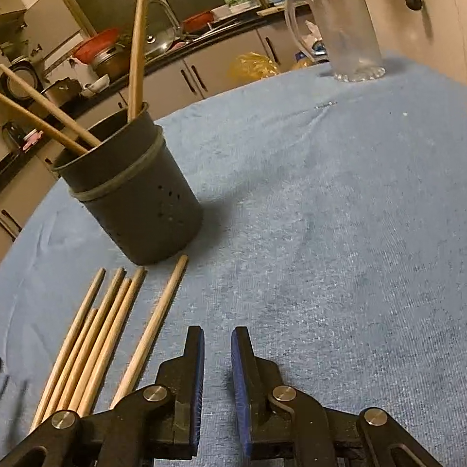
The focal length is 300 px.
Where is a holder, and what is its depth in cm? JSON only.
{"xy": [137, 199], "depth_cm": 18.5}
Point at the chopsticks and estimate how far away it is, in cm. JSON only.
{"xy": [103, 340], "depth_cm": 18.6}
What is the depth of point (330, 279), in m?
0.151
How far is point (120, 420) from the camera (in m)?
0.067
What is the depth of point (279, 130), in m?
0.286
